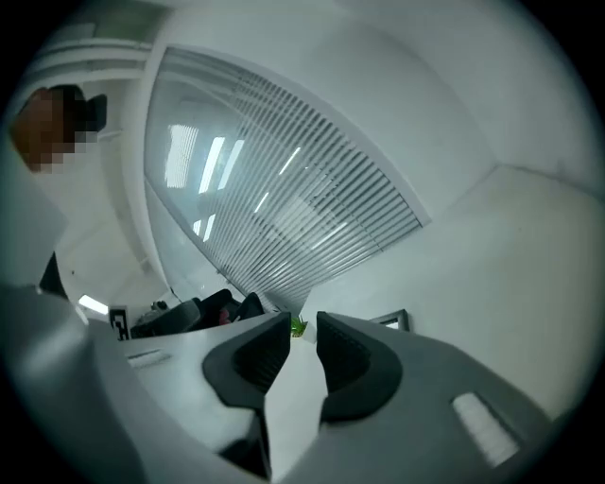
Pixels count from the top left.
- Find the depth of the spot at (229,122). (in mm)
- 428 millimeters
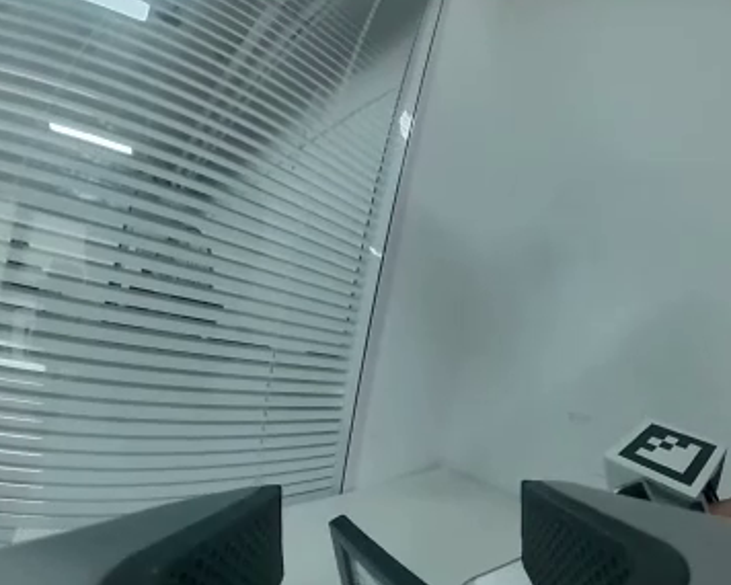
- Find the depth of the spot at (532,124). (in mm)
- 687 millimeters
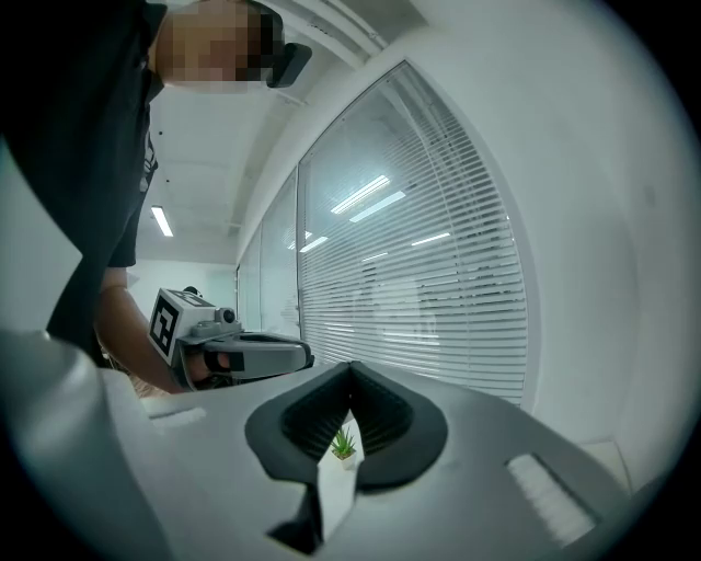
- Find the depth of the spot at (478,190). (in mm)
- 374 millimeters
